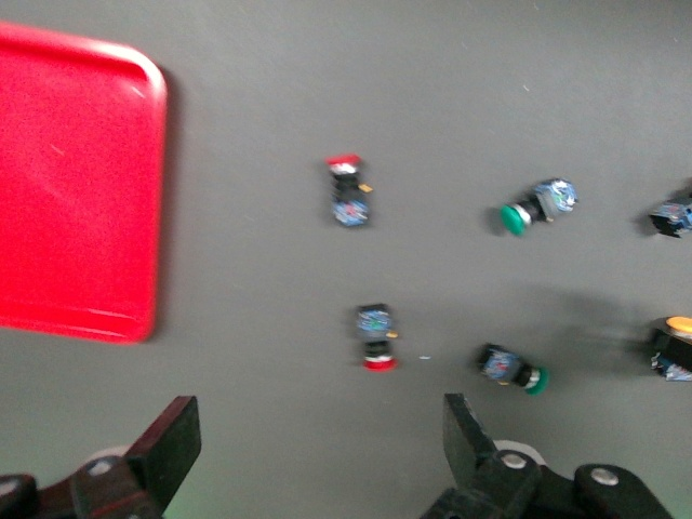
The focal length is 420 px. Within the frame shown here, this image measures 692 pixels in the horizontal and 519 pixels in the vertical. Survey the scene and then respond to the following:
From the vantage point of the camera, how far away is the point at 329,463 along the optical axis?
575 mm

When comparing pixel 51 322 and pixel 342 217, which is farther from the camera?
pixel 51 322

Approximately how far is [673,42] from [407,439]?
22.21 inches

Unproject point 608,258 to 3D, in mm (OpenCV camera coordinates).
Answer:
(318, -6, 512)

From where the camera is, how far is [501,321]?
529mm

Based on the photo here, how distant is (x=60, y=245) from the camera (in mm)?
500

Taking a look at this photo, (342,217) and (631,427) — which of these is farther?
(631,427)

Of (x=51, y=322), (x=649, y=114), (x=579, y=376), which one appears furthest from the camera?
(x=579, y=376)

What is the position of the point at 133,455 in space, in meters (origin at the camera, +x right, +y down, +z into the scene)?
(-0.060, 0.053, 0.115)

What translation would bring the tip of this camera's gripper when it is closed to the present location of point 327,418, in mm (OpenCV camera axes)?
(-19, 145, 395)

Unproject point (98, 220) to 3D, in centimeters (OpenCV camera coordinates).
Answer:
(-29.7, -5.2, 49.3)

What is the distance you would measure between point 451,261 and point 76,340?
484 millimetres

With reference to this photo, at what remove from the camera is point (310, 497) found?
1.926 feet

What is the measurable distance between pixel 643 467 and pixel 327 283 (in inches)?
20.08

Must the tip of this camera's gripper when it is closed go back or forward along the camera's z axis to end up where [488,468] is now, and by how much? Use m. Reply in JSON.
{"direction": "back", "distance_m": 0.060}

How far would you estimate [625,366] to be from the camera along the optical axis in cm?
54.4

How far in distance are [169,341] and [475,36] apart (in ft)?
1.68

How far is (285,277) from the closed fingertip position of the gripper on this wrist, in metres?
0.36

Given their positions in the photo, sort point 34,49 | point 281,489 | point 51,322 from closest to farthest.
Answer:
point 34,49
point 51,322
point 281,489

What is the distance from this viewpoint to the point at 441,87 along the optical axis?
1.528 feet

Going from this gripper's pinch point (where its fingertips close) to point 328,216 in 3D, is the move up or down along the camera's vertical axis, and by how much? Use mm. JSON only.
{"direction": "up", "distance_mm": 118}

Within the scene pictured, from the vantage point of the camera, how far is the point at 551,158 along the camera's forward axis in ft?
1.59

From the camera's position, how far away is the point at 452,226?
1.649ft

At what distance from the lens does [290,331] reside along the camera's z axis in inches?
20.91

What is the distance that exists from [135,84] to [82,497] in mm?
471

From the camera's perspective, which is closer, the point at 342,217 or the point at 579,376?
the point at 342,217

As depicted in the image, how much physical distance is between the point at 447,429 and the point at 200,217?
16.73 inches
